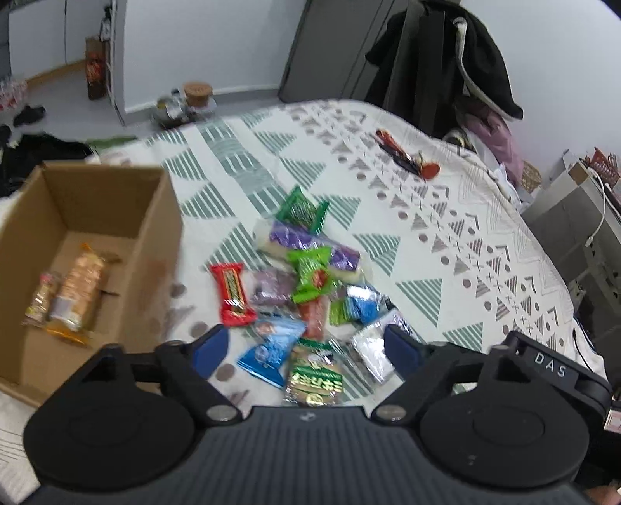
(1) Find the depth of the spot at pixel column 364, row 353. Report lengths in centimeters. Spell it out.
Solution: twenty-four centimetres
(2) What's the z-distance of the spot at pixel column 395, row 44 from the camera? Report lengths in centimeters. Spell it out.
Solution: sixty-five centimetres
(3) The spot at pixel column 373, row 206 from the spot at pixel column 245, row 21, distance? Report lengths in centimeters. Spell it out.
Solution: one hundred twenty-seven centimetres
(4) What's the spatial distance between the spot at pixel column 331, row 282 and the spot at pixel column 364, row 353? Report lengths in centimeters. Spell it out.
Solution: eight centimetres
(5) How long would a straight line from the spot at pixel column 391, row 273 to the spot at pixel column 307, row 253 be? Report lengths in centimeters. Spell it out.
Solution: twelve centimetres
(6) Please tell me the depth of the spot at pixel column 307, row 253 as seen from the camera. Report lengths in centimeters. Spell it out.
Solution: twenty-nine centimetres
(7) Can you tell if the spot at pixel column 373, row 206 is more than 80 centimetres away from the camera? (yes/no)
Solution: no
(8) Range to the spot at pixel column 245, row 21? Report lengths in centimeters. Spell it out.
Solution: one hundred one centimetres
